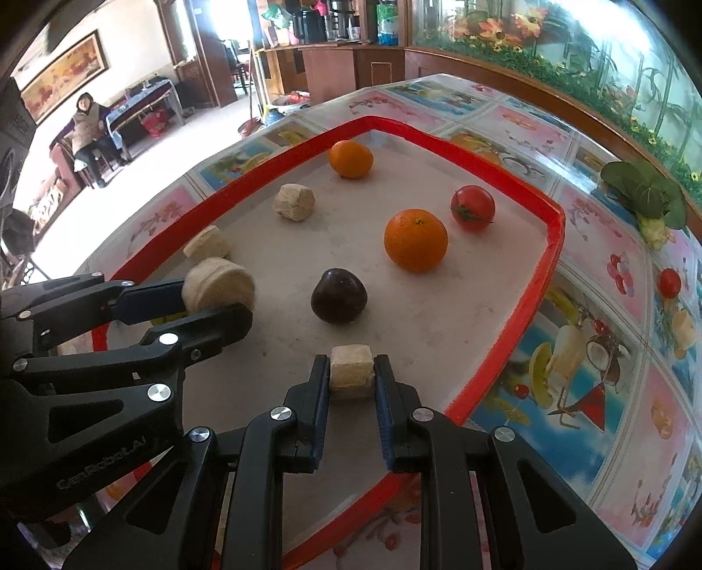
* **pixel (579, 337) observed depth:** 12.5 centimetres.
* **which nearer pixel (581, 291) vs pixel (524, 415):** Pixel (524, 415).
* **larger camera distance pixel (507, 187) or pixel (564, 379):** Pixel (507, 187).
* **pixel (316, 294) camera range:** 13.2 centimetres.
